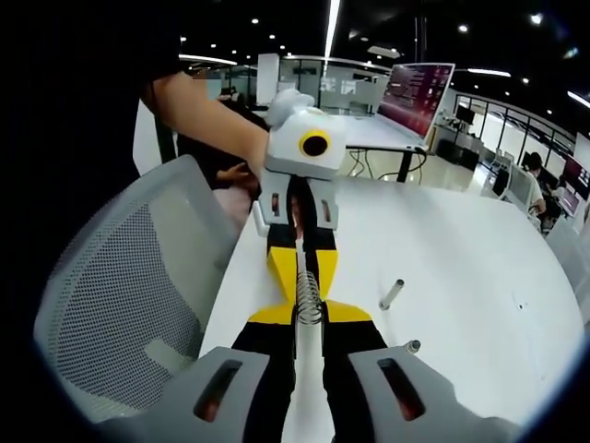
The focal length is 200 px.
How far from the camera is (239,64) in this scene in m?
4.087

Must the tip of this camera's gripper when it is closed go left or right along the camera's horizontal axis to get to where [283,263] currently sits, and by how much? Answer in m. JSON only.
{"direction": "left", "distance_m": 0.019}

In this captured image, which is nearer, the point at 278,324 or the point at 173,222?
the point at 278,324

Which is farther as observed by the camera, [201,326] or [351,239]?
[351,239]

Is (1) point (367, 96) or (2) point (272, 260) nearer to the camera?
(2) point (272, 260)

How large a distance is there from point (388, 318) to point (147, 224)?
0.333m

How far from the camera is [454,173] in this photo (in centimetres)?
301.9

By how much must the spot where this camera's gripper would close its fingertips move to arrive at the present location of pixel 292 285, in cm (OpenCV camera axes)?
(-1.2, -1.0, 1.9)

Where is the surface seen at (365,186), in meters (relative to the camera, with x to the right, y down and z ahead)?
(0.175, -0.088, 0.523)

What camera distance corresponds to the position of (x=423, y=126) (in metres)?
0.374

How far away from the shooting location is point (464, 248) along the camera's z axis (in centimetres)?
32.7

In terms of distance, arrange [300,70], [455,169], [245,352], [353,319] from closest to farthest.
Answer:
[245,352] < [353,319] < [455,169] < [300,70]

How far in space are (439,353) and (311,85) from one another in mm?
5895

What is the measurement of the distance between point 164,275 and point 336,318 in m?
0.217

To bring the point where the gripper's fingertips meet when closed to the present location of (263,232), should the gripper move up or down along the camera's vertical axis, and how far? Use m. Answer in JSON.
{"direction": "up", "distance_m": 0.049}

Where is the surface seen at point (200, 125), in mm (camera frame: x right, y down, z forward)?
(-159, -144, 250)

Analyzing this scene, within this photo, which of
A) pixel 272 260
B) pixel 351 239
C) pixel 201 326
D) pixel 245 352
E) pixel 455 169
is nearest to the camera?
pixel 245 352

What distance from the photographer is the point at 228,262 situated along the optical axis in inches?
12.04

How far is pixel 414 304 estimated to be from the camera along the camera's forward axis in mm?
237

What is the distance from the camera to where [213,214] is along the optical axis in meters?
0.296

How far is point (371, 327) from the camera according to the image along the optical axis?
0.074 meters

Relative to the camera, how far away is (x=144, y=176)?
7.20 inches

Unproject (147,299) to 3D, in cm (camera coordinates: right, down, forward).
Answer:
(-17.8, 9.3, 15.8)

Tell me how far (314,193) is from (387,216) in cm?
27.4

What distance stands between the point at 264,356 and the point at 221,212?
29.6 cm

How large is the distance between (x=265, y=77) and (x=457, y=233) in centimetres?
581.5

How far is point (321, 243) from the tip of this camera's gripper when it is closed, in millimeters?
65
